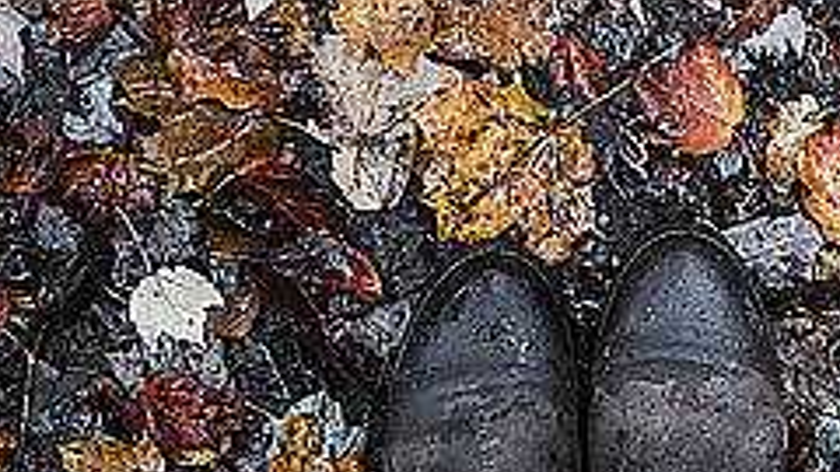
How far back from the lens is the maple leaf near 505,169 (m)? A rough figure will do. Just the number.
0.94
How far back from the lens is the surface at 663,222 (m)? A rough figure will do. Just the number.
0.94
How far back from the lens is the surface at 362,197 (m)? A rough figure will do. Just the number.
0.93
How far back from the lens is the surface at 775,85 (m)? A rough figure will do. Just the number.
0.93
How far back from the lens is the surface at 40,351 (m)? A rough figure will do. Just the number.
0.93
